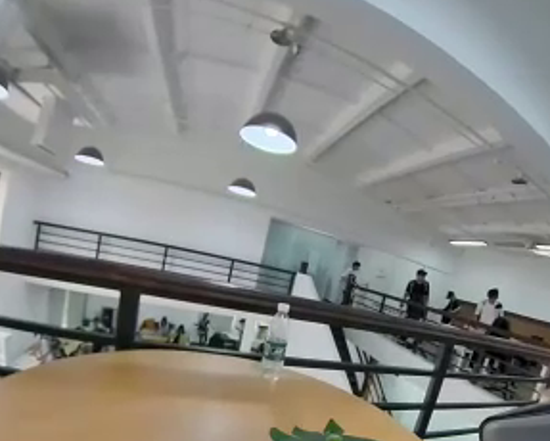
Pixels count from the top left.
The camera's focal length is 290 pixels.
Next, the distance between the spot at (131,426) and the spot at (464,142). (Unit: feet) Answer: 16.5 ft
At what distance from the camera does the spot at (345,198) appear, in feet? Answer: 23.0 ft
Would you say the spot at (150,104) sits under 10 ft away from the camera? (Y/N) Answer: N
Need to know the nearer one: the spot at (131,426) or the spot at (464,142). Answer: the spot at (131,426)
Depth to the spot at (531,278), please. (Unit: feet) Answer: 15.1 ft
